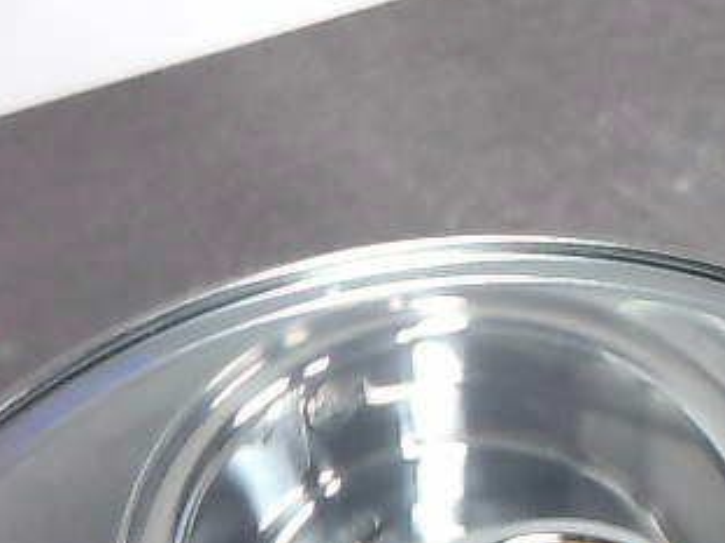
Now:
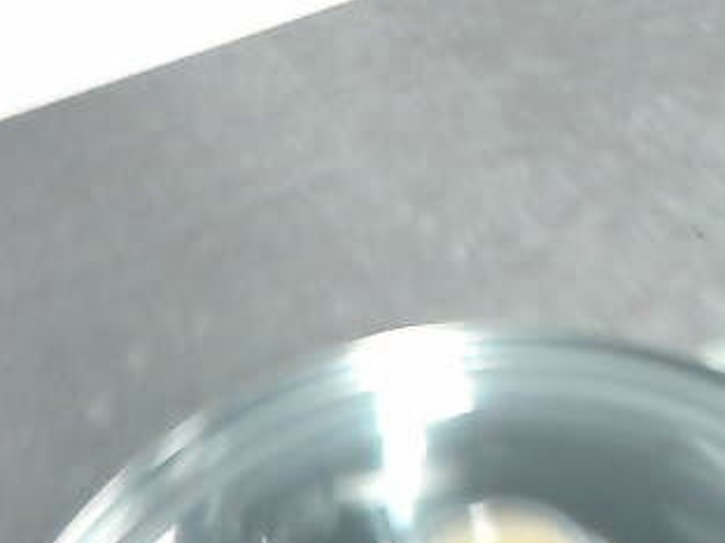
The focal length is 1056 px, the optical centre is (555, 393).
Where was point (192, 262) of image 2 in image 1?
[240, 216]
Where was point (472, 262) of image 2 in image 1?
[463, 227]
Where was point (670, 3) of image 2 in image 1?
[636, 25]
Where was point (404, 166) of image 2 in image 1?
[411, 149]
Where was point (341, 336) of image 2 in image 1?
hidden
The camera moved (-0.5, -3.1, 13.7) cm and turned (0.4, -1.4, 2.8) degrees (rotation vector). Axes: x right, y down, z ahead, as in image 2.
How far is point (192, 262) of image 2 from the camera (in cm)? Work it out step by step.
In image 1: (240, 216)
Lens distortion: small
With the camera's turn undone = (240, 216) rotated by (-0.4, 1.4, -2.8) degrees = (260, 240)
Parallax in x = 260 - 192 = 68 px
Pixels from centre = 260 - 555 = -295 px
Depth = (focal length * move right - pixels from centre * move ahead) / parallax = (1056 * (-0.5) - (-295) * 13.7) / 68 = (-528 - (-4041.5)) / 68 = 3513.5 / 68 = 51.7 cm
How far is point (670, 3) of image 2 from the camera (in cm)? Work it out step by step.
In image 1: (636, 25)
Lens distortion: small
With the camera's turn undone = (636, 25) rotated by (-0.4, 1.4, -2.8) degrees = (644, 28)
Parallax in x = 644 - 670 = -26 px
Pixels from centre = 644 - 555 = 89 px
Depth = (focal length * move right - pixels from centre * move ahead) / parallax = (1056 * (-0.5) - 89 * 13.7) / (-26) = (-528 - 1219.3) / (-26) = -1747.3 / (-26) = 67.2 cm
